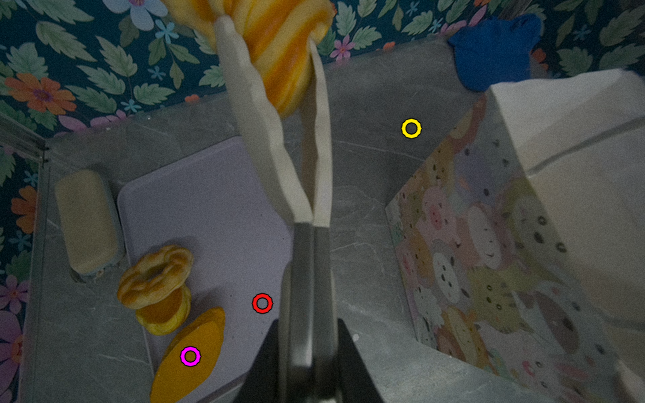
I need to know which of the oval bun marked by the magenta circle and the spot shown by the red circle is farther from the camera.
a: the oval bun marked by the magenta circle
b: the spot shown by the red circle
b: the spot shown by the red circle
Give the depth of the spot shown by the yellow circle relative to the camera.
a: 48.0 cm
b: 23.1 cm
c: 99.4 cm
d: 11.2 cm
a: 48.0 cm
